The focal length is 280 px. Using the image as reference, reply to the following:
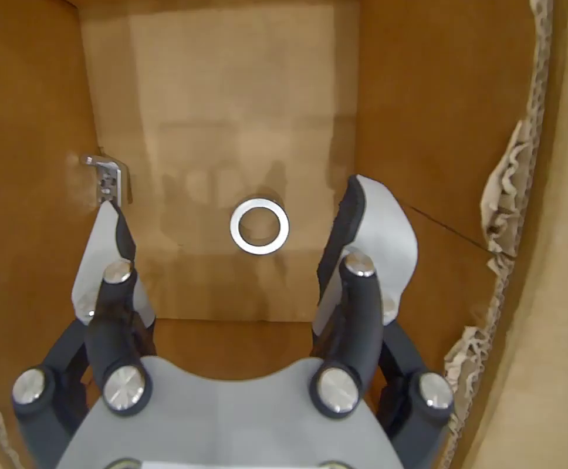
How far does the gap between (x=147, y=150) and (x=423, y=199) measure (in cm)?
20.7

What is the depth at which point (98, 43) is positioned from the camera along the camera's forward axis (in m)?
0.18

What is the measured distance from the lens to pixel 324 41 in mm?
197

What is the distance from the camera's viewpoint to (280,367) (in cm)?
24.5

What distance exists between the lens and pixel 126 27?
18.0 cm

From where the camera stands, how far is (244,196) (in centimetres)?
24.1

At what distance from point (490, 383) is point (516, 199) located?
70 mm

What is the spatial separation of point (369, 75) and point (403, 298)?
0.484ft

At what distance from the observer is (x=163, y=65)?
19.4 centimetres

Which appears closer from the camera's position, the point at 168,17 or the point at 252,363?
the point at 168,17

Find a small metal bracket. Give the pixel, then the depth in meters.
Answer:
(108, 176), 0.211 meters

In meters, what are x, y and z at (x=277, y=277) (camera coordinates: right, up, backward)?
(-0.009, -0.040, -0.274)

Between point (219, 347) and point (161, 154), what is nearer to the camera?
point (161, 154)

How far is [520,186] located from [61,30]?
272 millimetres

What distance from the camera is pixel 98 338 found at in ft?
0.23

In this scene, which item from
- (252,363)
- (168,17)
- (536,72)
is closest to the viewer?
(536,72)

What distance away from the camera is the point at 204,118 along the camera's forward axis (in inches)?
8.38

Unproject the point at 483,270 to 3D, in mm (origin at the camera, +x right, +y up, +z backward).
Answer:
(73, -13, -113)

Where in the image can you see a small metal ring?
(235, 226)
